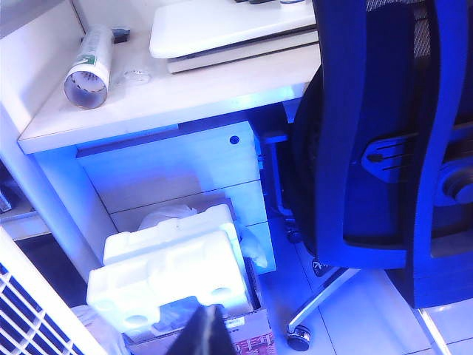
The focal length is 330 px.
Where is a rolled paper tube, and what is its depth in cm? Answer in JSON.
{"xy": [91, 66], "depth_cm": 55.6}
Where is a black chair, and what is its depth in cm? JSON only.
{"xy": [385, 149], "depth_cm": 53.2}
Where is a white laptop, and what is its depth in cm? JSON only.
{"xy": [222, 25], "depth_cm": 69.4}
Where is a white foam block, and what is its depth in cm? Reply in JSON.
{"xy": [173, 273], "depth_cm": 57.9}
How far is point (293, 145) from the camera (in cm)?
65.6
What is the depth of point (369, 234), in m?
0.633
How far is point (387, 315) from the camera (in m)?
1.010
